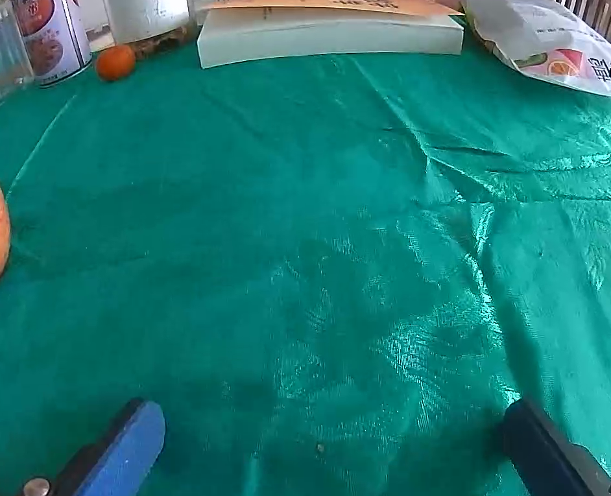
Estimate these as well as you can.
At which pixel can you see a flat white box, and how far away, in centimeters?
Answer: (325,30), 26 cm
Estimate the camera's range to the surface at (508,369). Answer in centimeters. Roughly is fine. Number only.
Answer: 11
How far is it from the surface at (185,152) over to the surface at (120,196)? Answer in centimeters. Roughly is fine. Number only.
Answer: 4
